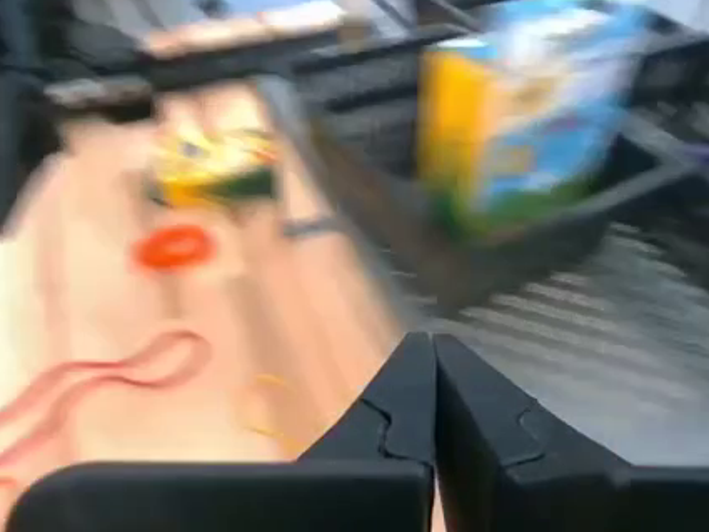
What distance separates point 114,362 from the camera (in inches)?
14.62

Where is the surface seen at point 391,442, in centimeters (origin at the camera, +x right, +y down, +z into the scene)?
(0.4, 2.1, 6.3)

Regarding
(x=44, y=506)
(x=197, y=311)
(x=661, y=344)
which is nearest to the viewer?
(x=44, y=506)

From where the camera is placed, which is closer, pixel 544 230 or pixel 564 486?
pixel 564 486

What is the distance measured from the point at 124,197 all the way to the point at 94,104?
17.8 centimetres

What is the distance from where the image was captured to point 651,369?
0.196m

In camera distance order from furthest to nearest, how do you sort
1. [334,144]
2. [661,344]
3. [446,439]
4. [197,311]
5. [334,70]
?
[197,311] → [334,70] → [334,144] → [661,344] → [446,439]

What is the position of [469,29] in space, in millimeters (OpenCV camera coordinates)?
(64, -130, 292)

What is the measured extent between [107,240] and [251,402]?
20.6cm

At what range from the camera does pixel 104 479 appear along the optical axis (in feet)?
0.122

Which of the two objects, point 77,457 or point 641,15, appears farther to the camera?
point 77,457

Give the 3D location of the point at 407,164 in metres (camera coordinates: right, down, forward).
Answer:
(0.029, -0.055, 0.292)

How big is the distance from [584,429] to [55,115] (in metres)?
0.312

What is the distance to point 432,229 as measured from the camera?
0.187 m

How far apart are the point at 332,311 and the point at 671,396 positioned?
248 mm

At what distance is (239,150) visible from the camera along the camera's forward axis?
19.58 inches

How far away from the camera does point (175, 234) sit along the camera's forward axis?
453 mm

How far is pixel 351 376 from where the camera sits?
0.359 metres

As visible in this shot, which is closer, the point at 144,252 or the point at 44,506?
the point at 44,506

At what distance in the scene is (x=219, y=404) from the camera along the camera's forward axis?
34.7cm

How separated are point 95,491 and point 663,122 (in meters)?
0.336

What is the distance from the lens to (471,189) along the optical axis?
18.1 cm

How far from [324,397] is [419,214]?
19.4 cm
